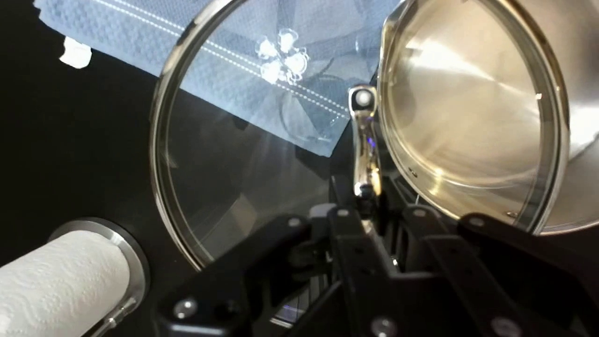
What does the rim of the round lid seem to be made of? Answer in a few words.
Shiny metal
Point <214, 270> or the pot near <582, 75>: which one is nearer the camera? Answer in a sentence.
Point <214, 270> is closest.
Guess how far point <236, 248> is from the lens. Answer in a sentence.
Point <236, 248> sits about 0.106 m away.
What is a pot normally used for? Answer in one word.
Cooking
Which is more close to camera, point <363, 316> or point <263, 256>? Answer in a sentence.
I'd say point <363, 316>.
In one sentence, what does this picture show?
A robot gripper is near the handle of a clear pot lid on a dark surface, with a shiny metal pot, a pale blue cloth and a roll of white paper towels around it.
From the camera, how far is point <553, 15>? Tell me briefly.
Looks like 0.346 m.
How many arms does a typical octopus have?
A typical octopus has eight arms.
